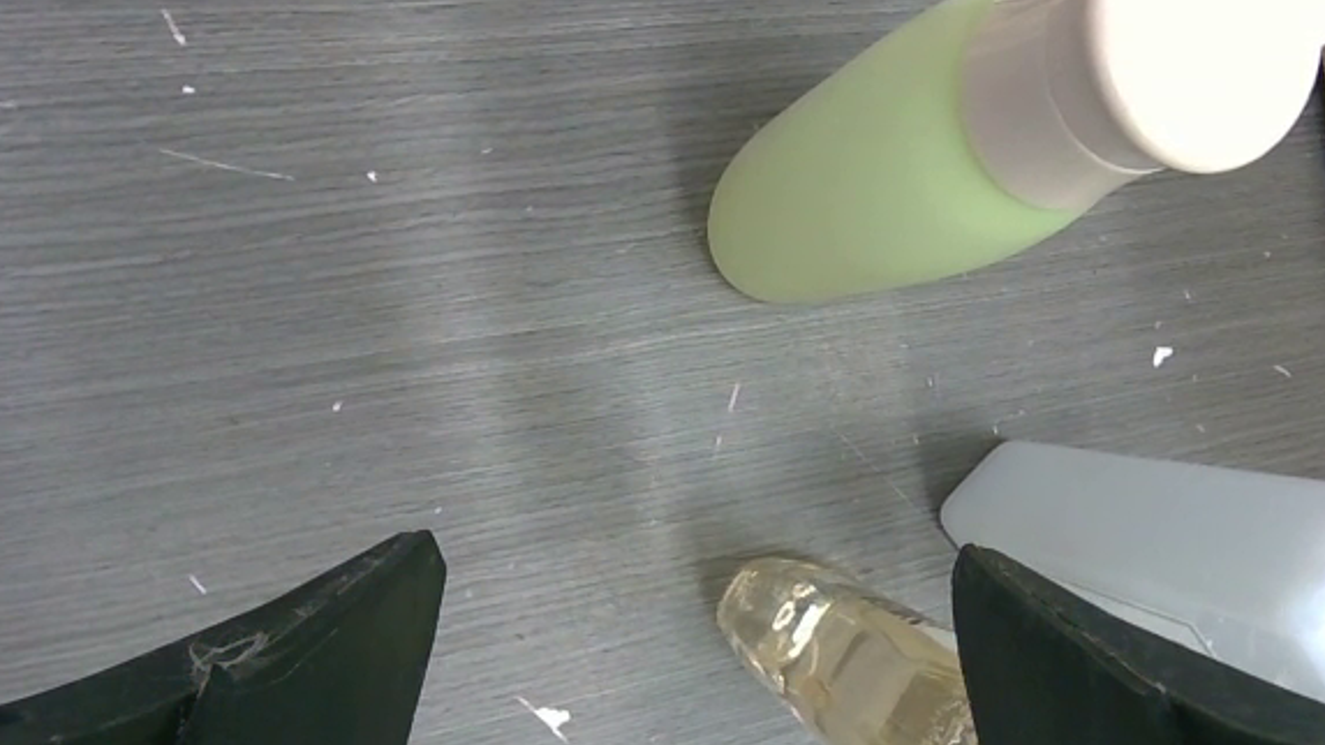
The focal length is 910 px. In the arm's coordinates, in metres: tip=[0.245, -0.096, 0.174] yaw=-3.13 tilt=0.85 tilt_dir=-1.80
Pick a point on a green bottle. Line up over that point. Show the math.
Green bottle: at (972, 135)
Going straight down, the gripper lands at: (569, 472)
Gap right in the picture: about 0.063 m
Gap up in the picture: about 0.080 m
Picture right, in the arm's axes = (cos(yaw), sin(yaw)) = (cos(-3.13), sin(-3.13)) = (-1.000, -0.012)
Picture up, in the arm's axes = (-sin(yaw), cos(yaw)) = (0.012, -1.000)
Move = gap right * picture right + gap up * picture up = 0.063 * (-1.000, -0.012) + 0.080 * (0.012, -1.000) = (-0.062, -0.081) m
New position = tip + move = (0.245, -0.096) + (-0.062, -0.081) = (0.183, -0.177) m
Distance to move = sqrt((-0.062)^2 + (-0.081)^2) = 0.102 m
Lined up to begin with (within 0.02 m)? 0.102 >= 0.02, so no
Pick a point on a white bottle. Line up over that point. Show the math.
White bottle: at (1300, 581)
Going straight down, the gripper lands at: (569, 472)
Gap right in the picture: about 0.145 m
Gap up in the picture: about -0.013 m
Picture right, in the arm's axes = (cos(yaw), sin(yaw)) = (cos(-3.13), sin(-3.13)) = (-1.000, -0.012)
Picture up, in the arm's axes = (-sin(yaw), cos(yaw)) = (0.012, -1.000)
Move = gap right * picture right + gap up * picture up = 0.145 * (-1.000, -0.012) + (-0.013) * (0.012, -1.000) = (-0.145, 0.011) m
New position = tip + move = (0.245, -0.096) + (-0.145, 0.011) = (0.100, -0.085) m
Distance to move = sqrt((-0.145)^2 + 0.011^2) = 0.145 m
Lined up to begin with (within 0.02 m)? 0.145 >= 0.02, so no
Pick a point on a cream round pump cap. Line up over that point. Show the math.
Cream round pump cap: at (1212, 10)
Going straight down, the gripper lands at: (569, 472)
Gap right in the picture: about 0.083 m
Gap up in the picture: about 0.092 m
Picture right, in the arm's axes = (cos(yaw), sin(yaw)) = (cos(-3.13), sin(-3.13)) = (-1.000, -0.012)
Picture up, in the arm's axes = (-sin(yaw), cos(yaw)) = (0.012, -1.000)
Move = gap right * picture right + gap up * picture up = 0.083 * (-1.000, -0.012) + 0.092 * (0.012, -1.000) = (-0.082, -0.093) m
New position = tip + move = (0.245, -0.096) + (-0.082, -0.093) = (0.163, -0.189) m
Distance to move = sqrt((-0.082)^2 + (-0.093)^2) = 0.124 m
Lined up to begin with (within 0.02 m)? 0.124 >= 0.02, so no
